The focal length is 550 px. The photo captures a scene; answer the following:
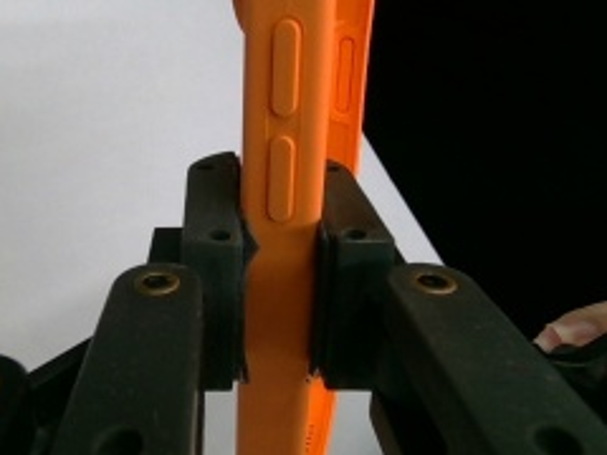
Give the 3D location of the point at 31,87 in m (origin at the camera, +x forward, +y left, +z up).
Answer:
(0.270, 0.143, 0.074)

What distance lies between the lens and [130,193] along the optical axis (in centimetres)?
29.5

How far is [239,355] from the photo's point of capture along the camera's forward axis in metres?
0.09

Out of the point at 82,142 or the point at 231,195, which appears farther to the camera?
the point at 82,142

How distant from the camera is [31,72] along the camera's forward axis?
27.3 centimetres

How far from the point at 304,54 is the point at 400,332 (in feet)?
0.13

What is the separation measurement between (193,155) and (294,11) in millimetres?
281

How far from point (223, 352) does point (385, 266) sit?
0.03m

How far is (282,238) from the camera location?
87 mm

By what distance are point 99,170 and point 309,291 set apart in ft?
0.74

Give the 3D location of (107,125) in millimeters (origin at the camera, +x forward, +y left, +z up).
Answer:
(301, 112, 59)

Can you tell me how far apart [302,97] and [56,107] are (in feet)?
0.79

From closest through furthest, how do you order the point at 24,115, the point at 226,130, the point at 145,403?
1. the point at 145,403
2. the point at 24,115
3. the point at 226,130

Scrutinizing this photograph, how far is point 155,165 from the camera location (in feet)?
1.04

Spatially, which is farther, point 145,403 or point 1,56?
point 1,56

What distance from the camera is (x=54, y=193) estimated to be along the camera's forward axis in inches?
10.13

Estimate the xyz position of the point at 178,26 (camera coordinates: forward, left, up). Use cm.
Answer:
(38.7, 9.1, 14.7)

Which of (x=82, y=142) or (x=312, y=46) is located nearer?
(x=312, y=46)

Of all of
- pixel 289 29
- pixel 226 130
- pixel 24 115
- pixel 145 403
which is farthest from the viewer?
pixel 226 130

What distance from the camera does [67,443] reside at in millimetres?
48

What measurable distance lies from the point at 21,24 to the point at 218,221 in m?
0.27

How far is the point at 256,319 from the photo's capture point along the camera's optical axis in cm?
9.1

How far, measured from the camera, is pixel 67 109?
28.2cm
